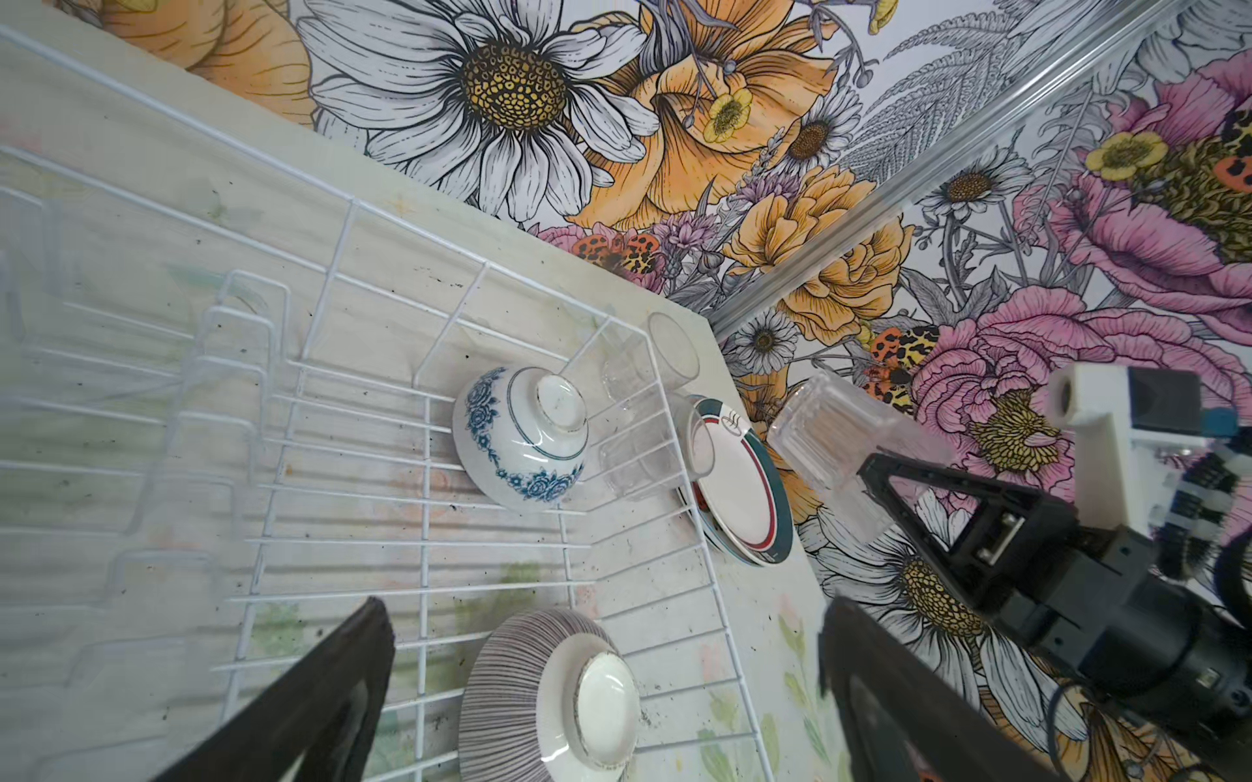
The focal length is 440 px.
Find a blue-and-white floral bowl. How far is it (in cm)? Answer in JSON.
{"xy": [519, 414], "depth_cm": 30.8}
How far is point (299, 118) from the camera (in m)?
0.410
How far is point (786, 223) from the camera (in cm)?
72.3
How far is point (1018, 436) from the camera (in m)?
0.573
